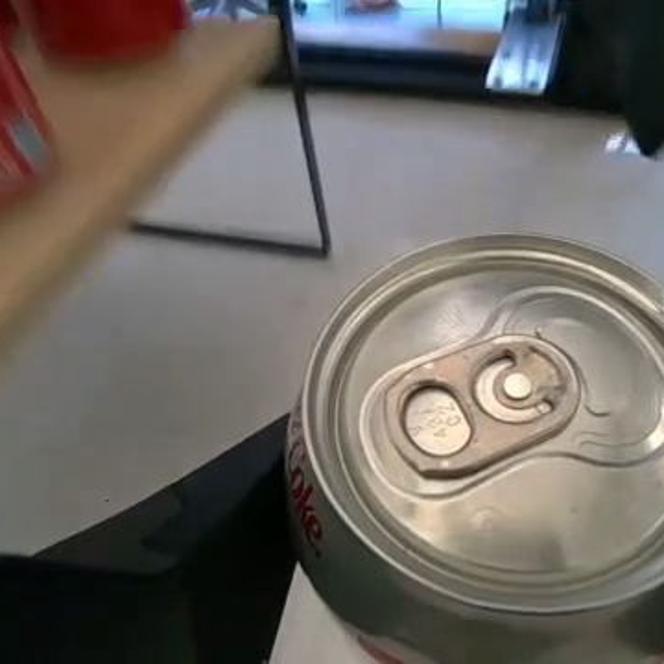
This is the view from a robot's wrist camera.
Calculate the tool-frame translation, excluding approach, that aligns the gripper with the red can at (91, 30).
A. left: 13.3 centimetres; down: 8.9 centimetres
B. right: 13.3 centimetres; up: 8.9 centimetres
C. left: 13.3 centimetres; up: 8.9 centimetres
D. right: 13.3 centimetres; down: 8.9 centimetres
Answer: C
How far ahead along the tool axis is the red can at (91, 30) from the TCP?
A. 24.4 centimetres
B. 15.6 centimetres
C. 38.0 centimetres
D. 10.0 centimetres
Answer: B
